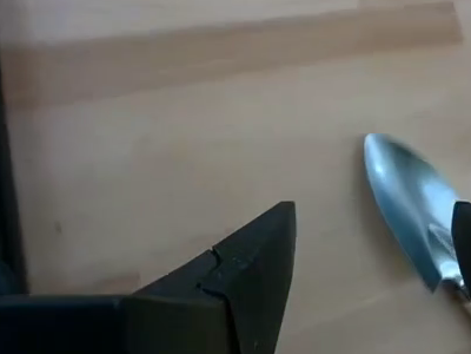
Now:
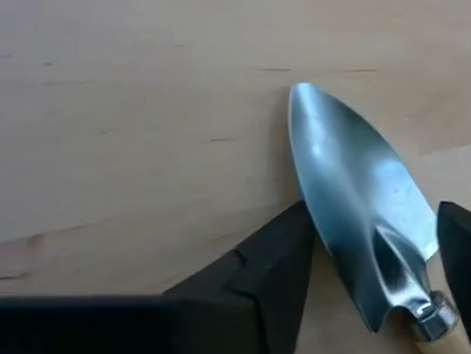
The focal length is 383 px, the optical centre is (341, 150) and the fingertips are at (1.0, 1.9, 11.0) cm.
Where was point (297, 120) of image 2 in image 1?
[373, 157]
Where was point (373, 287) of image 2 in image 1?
[429, 264]
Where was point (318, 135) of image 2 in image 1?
[387, 165]
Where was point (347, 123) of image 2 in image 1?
[407, 155]
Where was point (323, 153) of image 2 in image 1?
[390, 177]
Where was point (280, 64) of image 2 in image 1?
[359, 119]
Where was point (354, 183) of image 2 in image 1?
[411, 198]
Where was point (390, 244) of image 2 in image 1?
[437, 236]
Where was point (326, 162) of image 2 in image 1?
[392, 183]
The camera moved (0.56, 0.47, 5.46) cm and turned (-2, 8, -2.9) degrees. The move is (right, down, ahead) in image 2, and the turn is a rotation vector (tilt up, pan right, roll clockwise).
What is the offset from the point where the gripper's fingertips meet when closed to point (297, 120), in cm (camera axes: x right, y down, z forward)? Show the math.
In image 1: (373, 157)
Lens distortion: small
Corrected for the turn = (373, 157) rotated by (2, -8, 2.9) degrees = (319, 144)
Disparity in y = 144 - 120 = 24 px
Pixels from centre = 144 - 150 = -6 px
Depth = (focal length * move down - pixels from centre * move ahead) / disparity = (383 * 0.47 - (-6) * 5.46) / 24 = (180.01 - (-32.76)) / 24 = 212.77 / 24 = 8.9 cm
Right of the camera = (x - centre x) * depth / focal length = (297 - 341) * 8.9 / 383 = -1.0 cm
Down from the camera = (y - centre y) * depth / focal length = (120 - 150) * 8.9 / 383 = -0.7 cm
Offset = (right, down, depth) - fingertips = (-1.0, -0.7, 8.9) - (1.0, 1.9, 11.0) = (-2.0, -2.6, -2.1) cm
Between the fingers? no
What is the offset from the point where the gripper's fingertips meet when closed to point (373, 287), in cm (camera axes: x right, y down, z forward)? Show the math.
In image 1: (429, 264)
Lens distortion: small
Corrected for the turn = (429, 264) rotated by (2, -8, 2.9) degrees = (368, 250)
Disparity in y = 250 - 287 = -37 px
Pixels from centre = 250 - 150 = 100 px
Depth = (focal length * move down - pixels from centre * move ahead) / disparity = (383 * 0.47 - 100 * 5.46) / (-37) = (180.01 - 546) / (-37) = -365.99 / (-37) = 9.9 cm
Right of the camera = (x - centre x) * depth / focal length = (373 - 341) * 9.9 / 383 = 0.8 cm
Down from the camera = (y - centre y) * depth / focal length = (287 - 150) * 9.9 / 383 = 3.5 cm
Offset = (right, down, depth) - fingertips = (0.8, 3.5, 9.9) - (1.0, 1.9, 11.0) = (-0.2, 1.6, -1.1) cm
Between the fingers? maybe
